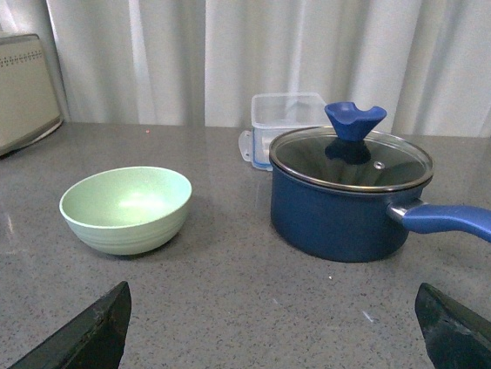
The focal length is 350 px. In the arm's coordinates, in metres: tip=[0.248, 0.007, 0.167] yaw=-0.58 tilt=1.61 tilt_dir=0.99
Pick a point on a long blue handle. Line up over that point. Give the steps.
Long blue handle: at (426, 218)
Where the gripper would land: below the image
Error right in the image ≈ 0.142 m
Error up in the image ≈ 0.168 m
Image right, in the arm's axes = (cos(yaw), sin(yaw)) = (cos(-0.58), sin(-0.58)) = (0.836, -0.548)
Image up, in the arm's axes = (-sin(yaw), cos(yaw)) = (0.548, 0.836)
Move = error right × image right + error up × image up = 0.142 × (0.836, -0.548) + 0.168 × (0.548, 0.836) = (0.211, 0.063) m
Target = tip + move = (0.248, 0.007) + (0.211, 0.063) = (0.459, 0.070) m
Distance to move = √(0.211² + 0.063²) = 0.220 m
Lined up before moving (within 0.02 m)? 0.220 ≥ 0.02, so no
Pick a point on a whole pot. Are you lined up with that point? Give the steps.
Whole pot: at (354, 211)
Where the gripper would land: below the image
Error right in the image ≈ 0.095 m
Error up in the image ≈ 0.201 m
Image right, in the arm's axes = (cos(yaw), sin(yaw)) = (cos(-0.58), sin(-0.58)) = (0.836, -0.548)
Image up, in the arm's axes = (-sin(yaw), cos(yaw)) = (0.548, 0.836)
Move = error right × image right + error up × image up = 0.095 × (0.836, -0.548) + 0.201 × (0.548, 0.836) = (0.190, 0.116) m
Target = tip + move = (0.248, 0.007) + (0.190, 0.116) = (0.438, 0.123) m
Distance to move = √(0.190² + 0.116²) = 0.223 m
Lined up (within 0.02 m)? 0.223 ≥ 0.02, so no
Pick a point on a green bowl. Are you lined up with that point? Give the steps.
Green bowl: at (128, 209)
Where the gripper would land: below the image
Error right in the image ≈ -0.145 m
Error up in the image ≈ 0.292 m
Image right, in the arm's axes = (cos(yaw), sin(yaw)) = (cos(-0.58), sin(-0.58)) = (0.836, -0.548)
Image up, in the arm's axes = (-sin(yaw), cos(yaw)) = (0.548, 0.836)
Move = error right × image right + error up × image up = -0.145 × (0.836, -0.548) + 0.292 × (0.548, 0.836) = (0.039, 0.324) m
Target = tip + move = (0.248, 0.007) + (0.039, 0.324) = (0.287, 0.331) m
Distance to move = √(0.039² + 0.324²) = 0.326 m
Lined up (within 0.02 m)? 0.326 ≥ 0.02, so no
